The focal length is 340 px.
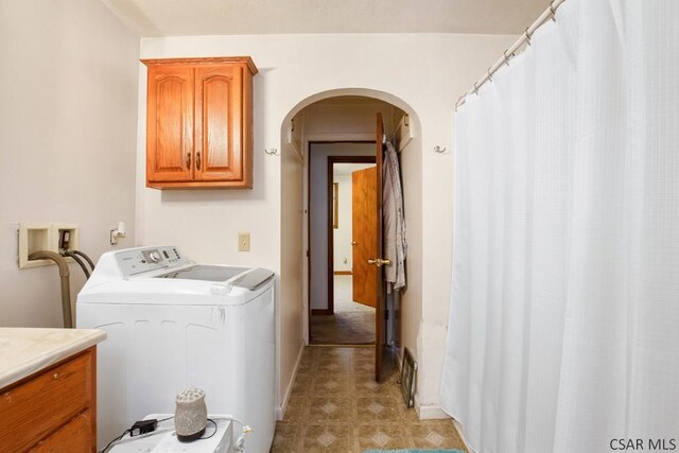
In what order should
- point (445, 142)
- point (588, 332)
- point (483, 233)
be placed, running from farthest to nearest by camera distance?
point (445, 142) > point (483, 233) > point (588, 332)

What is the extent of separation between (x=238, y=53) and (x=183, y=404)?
1965mm

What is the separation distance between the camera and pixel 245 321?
135 cm

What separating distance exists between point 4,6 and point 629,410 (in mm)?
2334

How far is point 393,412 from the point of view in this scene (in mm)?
2203

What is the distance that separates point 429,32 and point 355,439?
247 centimetres

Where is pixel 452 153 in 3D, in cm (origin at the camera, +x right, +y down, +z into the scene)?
(70, -45, 209)

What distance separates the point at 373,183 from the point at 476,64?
2.51m

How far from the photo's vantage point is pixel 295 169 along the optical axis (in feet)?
9.09

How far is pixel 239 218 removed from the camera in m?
2.10

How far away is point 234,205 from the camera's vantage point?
210 cm

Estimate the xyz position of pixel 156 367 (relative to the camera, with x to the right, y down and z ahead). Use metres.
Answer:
(-0.73, 0.56, 1.34)

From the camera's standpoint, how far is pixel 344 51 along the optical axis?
2105mm

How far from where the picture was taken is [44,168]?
4.75ft

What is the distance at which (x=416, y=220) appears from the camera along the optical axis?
2307mm

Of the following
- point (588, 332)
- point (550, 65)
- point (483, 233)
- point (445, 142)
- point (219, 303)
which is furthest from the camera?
point (445, 142)

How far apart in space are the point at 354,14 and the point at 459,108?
0.80 meters

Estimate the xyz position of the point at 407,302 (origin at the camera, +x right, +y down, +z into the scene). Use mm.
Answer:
(543, 606, 2668)

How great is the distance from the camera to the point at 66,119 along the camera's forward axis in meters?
1.56

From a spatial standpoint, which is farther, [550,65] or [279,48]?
[279,48]

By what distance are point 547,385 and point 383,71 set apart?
1.85 m

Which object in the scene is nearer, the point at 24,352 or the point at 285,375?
the point at 24,352

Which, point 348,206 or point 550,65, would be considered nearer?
point 550,65
